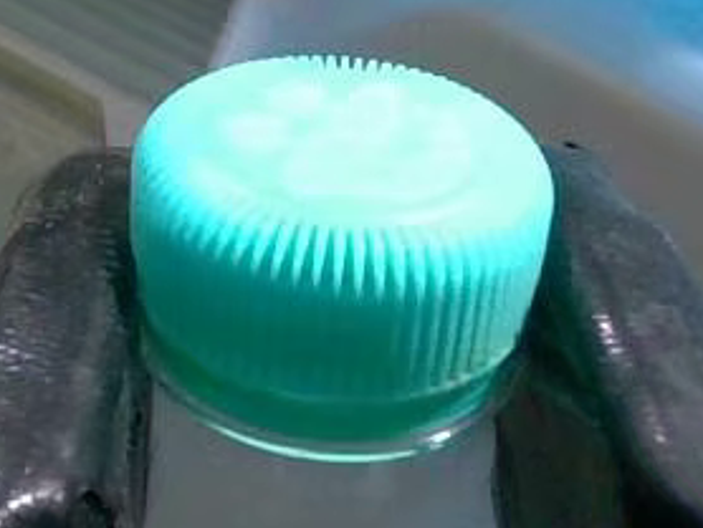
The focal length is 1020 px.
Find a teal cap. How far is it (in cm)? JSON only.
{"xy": [342, 218], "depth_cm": 6.5}
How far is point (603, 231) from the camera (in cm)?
7.3
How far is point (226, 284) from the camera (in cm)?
6.7
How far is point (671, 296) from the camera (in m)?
0.067
